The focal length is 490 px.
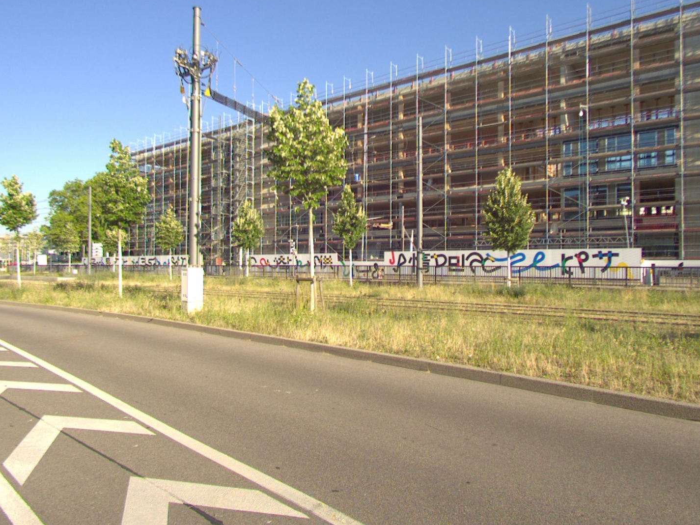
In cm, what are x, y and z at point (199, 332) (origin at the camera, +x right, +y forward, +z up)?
(-321, 1032, -145)

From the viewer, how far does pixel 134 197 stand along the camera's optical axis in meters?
18.8

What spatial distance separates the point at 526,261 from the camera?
37443 millimetres

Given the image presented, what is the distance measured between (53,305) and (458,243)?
37370mm

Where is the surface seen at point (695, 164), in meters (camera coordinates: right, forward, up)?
(25.53, 37.23, 7.04)

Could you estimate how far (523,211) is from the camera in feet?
80.5

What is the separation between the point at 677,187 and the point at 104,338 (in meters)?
41.5

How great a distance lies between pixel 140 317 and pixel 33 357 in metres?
4.40

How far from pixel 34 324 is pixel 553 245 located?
131 feet

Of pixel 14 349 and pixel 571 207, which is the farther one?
pixel 571 207

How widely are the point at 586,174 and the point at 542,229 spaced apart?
18.2 feet

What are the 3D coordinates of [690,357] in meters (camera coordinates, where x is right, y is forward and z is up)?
(5.01, 7.45, -1.36)

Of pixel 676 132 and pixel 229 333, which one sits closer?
pixel 229 333

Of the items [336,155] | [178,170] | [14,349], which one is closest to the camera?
[14,349]

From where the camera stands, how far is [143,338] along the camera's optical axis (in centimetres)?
950

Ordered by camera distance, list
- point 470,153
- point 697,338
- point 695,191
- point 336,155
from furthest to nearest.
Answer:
point 470,153
point 695,191
point 336,155
point 697,338

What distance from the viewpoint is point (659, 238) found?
3846cm

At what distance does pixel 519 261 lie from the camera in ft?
124

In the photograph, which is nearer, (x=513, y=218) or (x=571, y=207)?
(x=513, y=218)

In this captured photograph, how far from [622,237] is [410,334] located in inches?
1413

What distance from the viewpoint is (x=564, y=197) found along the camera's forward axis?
42.6 m

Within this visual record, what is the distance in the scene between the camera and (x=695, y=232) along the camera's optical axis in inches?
1450

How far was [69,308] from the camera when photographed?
612 inches
